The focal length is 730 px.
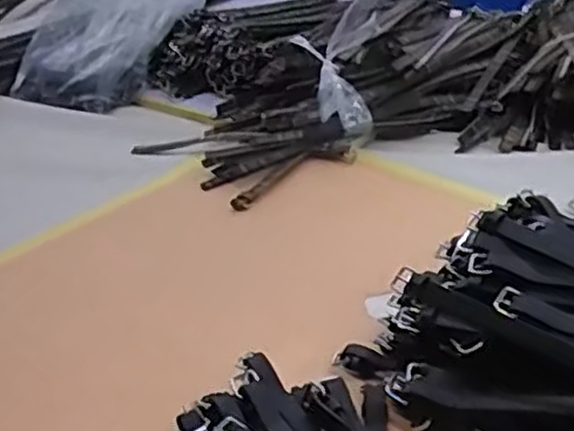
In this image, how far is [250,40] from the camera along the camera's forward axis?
121.8 cm

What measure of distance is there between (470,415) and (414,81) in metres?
0.605

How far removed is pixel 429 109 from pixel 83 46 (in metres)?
0.652

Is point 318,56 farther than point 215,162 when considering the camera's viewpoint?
Yes

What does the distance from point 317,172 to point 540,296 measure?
17.44 inches

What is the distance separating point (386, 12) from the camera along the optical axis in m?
1.282

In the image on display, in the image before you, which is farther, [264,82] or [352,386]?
[264,82]

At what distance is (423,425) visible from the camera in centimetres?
54.3

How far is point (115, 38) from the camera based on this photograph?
129.6cm

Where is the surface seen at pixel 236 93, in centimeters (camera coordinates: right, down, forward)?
(-8.4, -20.2, 120.9)

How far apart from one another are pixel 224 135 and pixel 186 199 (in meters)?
0.172

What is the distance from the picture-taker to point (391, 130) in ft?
3.352

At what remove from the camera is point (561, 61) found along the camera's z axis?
3.339 feet

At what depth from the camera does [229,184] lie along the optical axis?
0.938 m

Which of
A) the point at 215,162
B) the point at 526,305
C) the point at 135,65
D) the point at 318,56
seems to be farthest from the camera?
the point at 135,65

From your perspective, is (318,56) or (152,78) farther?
(152,78)

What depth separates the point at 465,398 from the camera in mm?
534

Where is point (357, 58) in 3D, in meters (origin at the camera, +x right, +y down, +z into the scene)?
(0.106, -0.238, 1.110)

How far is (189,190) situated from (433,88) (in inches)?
15.28

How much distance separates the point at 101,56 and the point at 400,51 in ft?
1.723

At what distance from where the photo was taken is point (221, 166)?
38.53 inches

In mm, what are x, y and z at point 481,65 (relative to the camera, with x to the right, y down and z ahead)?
(290, -224, 1099)

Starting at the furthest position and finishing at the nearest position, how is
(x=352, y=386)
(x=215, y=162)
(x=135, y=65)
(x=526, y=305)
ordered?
(x=135, y=65)
(x=215, y=162)
(x=352, y=386)
(x=526, y=305)
